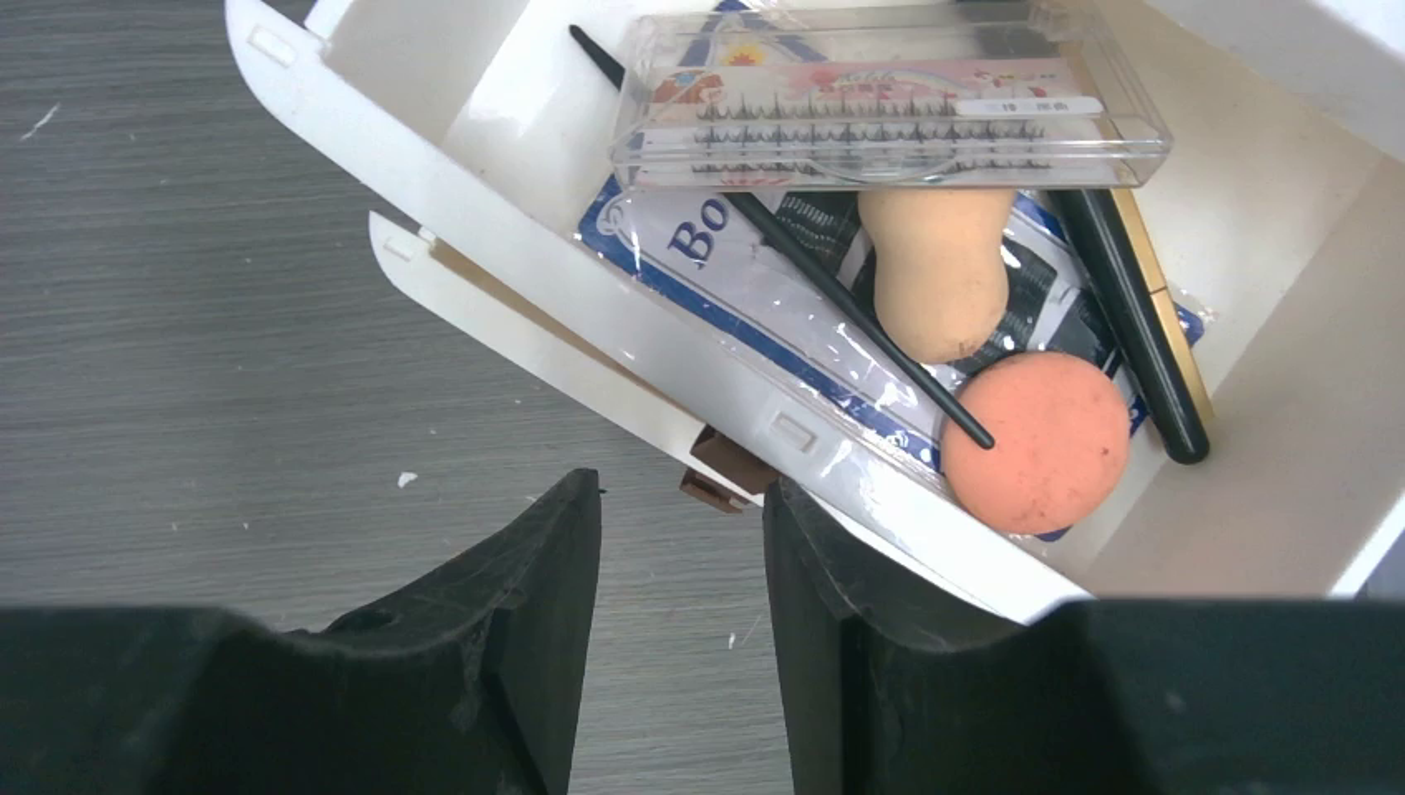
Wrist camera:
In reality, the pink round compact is 5.1 cm wide.
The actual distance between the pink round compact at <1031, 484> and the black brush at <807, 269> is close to 8.4 cm.
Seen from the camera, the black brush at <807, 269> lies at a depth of 18.9 cm.
